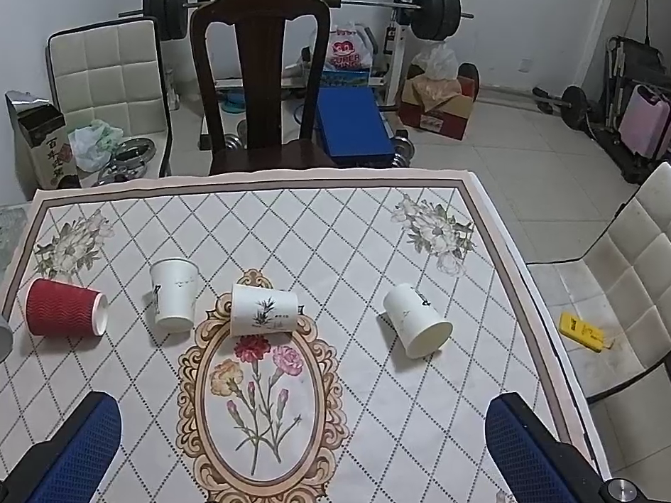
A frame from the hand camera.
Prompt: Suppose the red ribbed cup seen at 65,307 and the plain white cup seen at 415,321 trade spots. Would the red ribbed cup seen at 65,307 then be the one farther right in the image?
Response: Yes.

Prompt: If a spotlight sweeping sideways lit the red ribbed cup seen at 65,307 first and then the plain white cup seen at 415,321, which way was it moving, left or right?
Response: Right.

